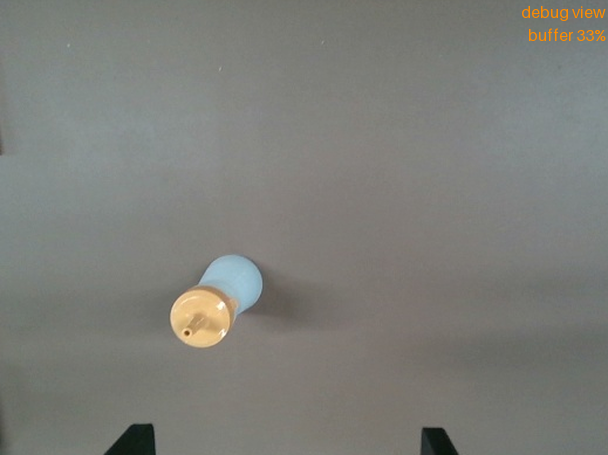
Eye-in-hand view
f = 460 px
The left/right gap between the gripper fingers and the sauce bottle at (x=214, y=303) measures 0.079 m to the left.
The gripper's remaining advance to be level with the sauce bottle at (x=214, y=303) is 0.232 m.
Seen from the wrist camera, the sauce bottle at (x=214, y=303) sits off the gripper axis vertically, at 0.006 m up.
